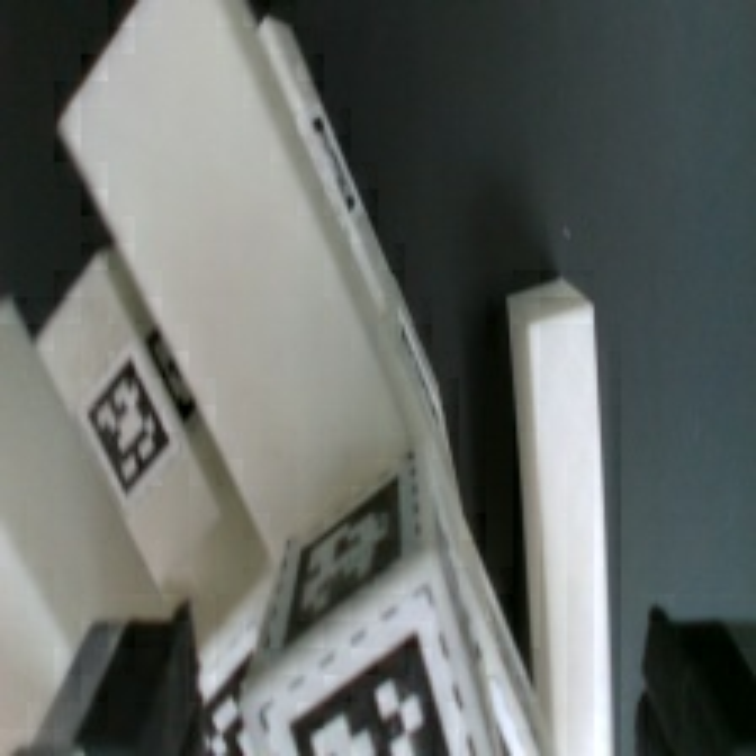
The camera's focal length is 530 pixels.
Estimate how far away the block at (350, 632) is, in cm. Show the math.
Physical size ~ 3.1 cm
Edge pixels: (257, 656), (457, 606)
Apparent size = sqrt((457 - 257)**2 + (656 - 606)**2) = 206 px
Distance = focal length * physical size / apparent size = 530 * 3.1 / 206 = 8.0 cm
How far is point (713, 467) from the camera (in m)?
0.208
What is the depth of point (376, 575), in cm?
7.7
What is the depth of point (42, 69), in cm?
18.8
